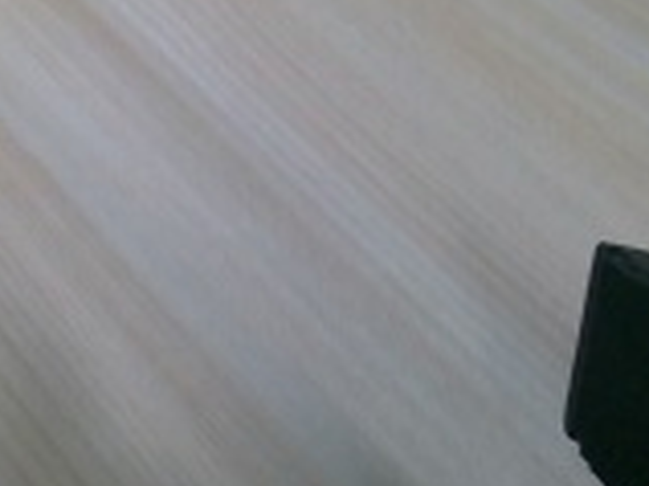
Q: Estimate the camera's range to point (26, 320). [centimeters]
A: approximately 13.8 cm
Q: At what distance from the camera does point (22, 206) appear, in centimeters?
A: approximately 14.6 cm
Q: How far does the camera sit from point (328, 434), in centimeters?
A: approximately 13.8 cm
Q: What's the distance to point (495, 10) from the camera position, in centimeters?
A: approximately 18.1 cm
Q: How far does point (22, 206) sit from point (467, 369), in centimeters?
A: approximately 7.7 cm
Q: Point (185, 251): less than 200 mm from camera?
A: yes
